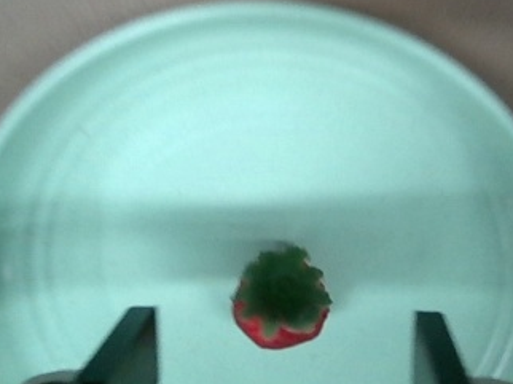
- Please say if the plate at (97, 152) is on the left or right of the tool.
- Left
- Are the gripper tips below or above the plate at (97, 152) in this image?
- Below
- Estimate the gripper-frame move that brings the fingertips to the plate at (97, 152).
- Left 6.4 cm, up 5.0 cm, forward 4.4 cm
